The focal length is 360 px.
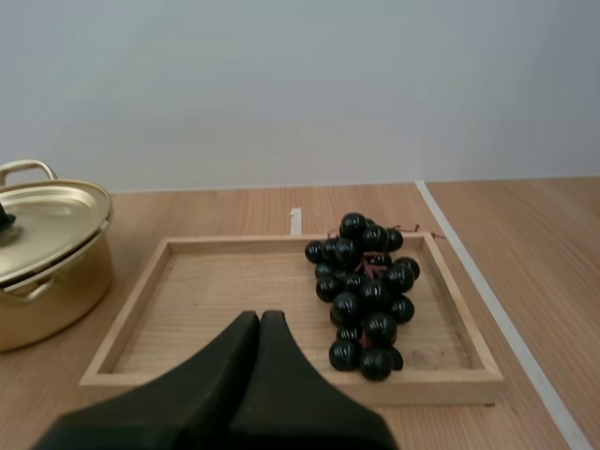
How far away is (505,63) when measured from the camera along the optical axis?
0.41 m

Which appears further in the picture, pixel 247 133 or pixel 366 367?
pixel 247 133

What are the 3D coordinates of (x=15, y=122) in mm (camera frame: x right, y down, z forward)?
(-352, -131, 442)

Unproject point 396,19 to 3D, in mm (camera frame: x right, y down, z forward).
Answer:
(100, -223, 383)

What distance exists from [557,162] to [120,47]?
0.56 metres

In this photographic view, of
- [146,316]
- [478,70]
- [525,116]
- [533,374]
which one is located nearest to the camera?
[533,374]

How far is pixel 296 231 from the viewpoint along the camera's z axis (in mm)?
405

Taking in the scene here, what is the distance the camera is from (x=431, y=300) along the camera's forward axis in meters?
0.30

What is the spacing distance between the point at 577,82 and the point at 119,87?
0.54 metres

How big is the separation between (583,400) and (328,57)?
379 millimetres

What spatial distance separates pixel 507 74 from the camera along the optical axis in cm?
41.5

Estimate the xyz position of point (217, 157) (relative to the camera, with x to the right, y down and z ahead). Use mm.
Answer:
(-111, -92, 472)

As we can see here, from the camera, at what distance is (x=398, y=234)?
1.021ft

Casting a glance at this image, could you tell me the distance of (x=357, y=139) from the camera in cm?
45.9

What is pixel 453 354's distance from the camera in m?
0.25

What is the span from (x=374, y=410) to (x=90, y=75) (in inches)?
17.65

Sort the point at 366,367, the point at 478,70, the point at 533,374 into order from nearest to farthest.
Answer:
the point at 366,367
the point at 533,374
the point at 478,70

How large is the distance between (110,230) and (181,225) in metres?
0.08

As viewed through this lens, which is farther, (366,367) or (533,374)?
(533,374)

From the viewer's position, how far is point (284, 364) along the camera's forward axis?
8.0 cm

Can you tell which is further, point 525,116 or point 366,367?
point 525,116

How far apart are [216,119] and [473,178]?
348 millimetres

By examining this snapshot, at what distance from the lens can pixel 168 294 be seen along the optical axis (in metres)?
0.31
